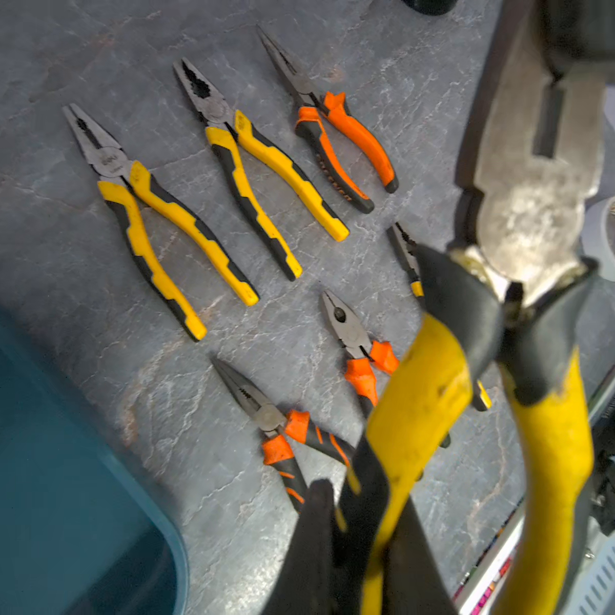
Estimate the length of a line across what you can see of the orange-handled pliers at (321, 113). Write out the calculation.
True size ≈ 5.1 cm
Edges: (295, 131), (345, 97)
Size in the image = √((345 − 295)² + (131 − 97)²) = 60 px
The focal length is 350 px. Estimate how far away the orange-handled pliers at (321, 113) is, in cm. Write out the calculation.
Distance from the camera = focal length × true size ÷ size in the image = 350 × 5.1 ÷ 60 = 29.7 cm
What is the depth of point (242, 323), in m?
0.27
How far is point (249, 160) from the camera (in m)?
0.28
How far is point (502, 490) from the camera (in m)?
0.32
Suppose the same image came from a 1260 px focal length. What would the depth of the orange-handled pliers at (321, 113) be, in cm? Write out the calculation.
Distance from the camera = focal length × true size ÷ size in the image = 1260 × 5.1 ÷ 60 = 107.1 cm
